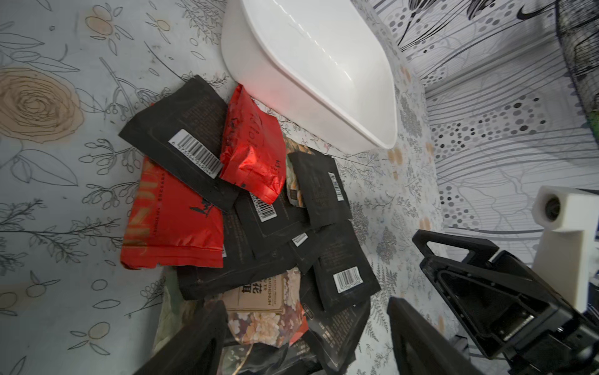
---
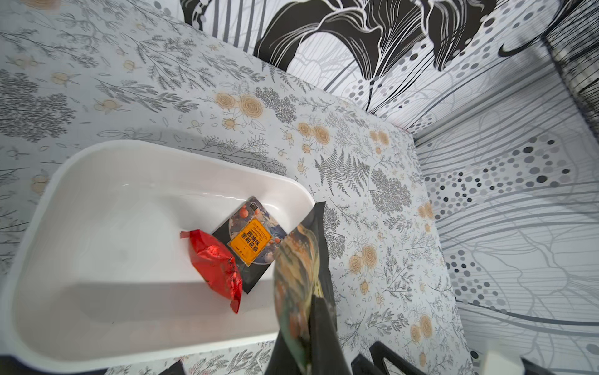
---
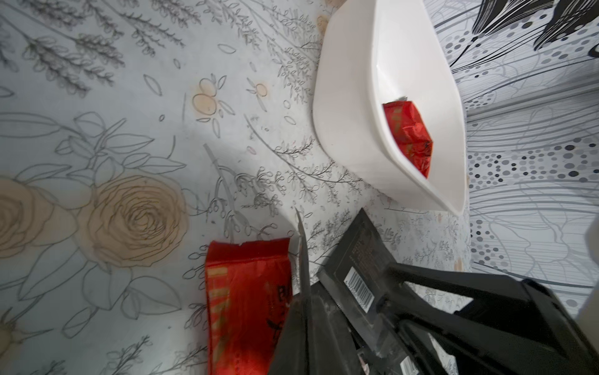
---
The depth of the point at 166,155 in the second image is 20.7cm.
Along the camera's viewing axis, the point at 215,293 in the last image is 10.3cm out.
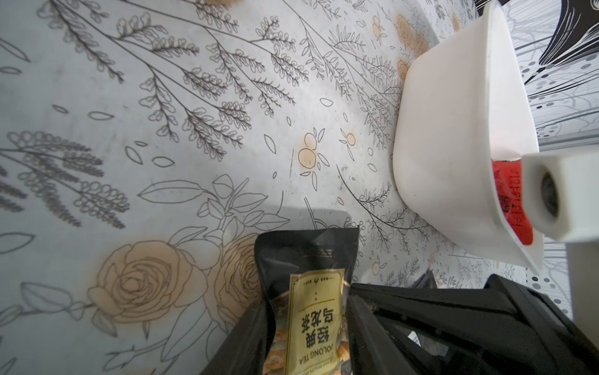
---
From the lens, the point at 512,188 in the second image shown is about 49.3cm away.
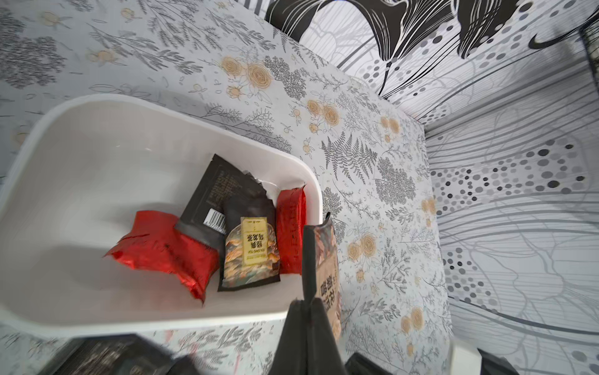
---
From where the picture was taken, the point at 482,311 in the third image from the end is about 13.3cm away.
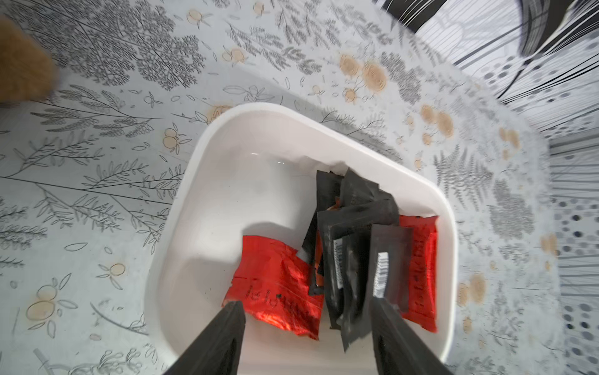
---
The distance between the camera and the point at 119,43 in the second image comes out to 27.3cm.
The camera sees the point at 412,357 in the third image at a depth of 12.3cm.
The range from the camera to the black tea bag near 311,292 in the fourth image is 10.5cm.
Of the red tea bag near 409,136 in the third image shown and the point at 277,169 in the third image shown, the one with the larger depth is the red tea bag near 409,136 in the third image shown.
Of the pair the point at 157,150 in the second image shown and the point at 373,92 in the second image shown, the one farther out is the point at 373,92 in the second image shown.
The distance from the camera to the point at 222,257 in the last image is 18.0cm.
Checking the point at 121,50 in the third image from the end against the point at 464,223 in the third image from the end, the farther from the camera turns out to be the point at 464,223 in the third image from the end.
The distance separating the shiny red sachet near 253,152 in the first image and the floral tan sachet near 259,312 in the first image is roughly 10.8cm.
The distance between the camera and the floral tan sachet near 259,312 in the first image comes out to 14.9cm.
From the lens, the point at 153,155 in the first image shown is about 13.2cm away.
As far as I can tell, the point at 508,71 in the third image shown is 55.7cm from the camera.
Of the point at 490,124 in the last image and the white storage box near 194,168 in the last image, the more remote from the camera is the point at 490,124 in the last image.
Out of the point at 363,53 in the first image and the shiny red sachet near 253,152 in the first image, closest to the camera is the shiny red sachet near 253,152 in the first image.
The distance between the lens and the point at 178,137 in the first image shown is 14.5cm.
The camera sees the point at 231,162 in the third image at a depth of 12.8cm.
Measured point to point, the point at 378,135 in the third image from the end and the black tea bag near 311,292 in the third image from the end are 12.2cm apart.
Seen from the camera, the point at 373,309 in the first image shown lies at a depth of 29.8cm.
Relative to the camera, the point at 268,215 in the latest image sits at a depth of 19.9cm.
